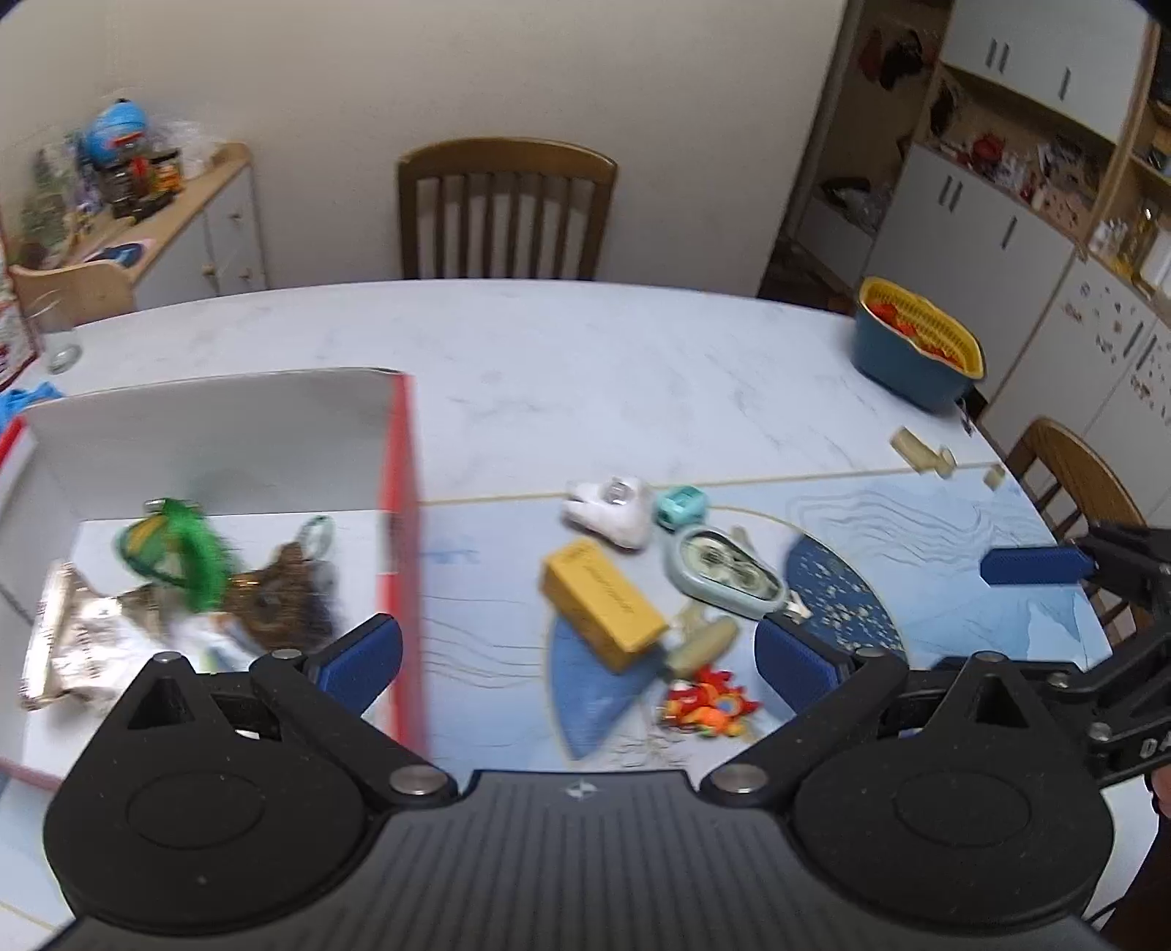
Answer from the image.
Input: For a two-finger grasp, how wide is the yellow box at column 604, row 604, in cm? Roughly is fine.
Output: Roughly 4 cm.
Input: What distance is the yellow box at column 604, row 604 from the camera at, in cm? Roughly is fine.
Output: About 28 cm from the camera.
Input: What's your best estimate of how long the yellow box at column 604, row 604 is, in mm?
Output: Roughly 74 mm.
